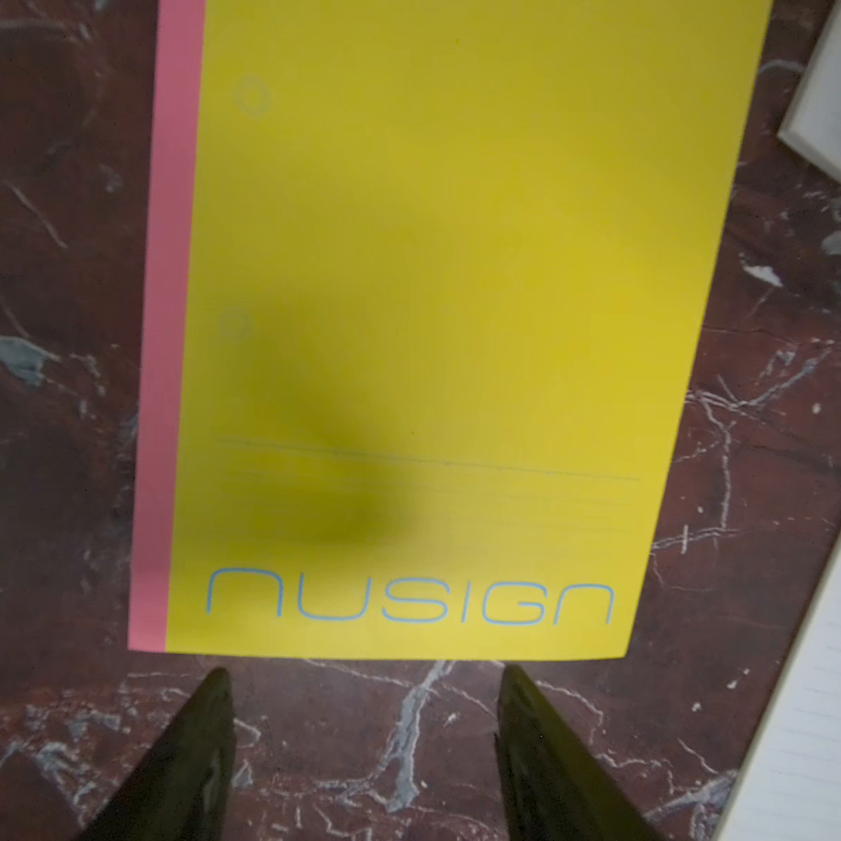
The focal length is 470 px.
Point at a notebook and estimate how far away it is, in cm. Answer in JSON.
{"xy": [438, 208], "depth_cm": 12.2}
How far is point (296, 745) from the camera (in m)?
0.141
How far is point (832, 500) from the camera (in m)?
0.160
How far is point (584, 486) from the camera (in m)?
0.142
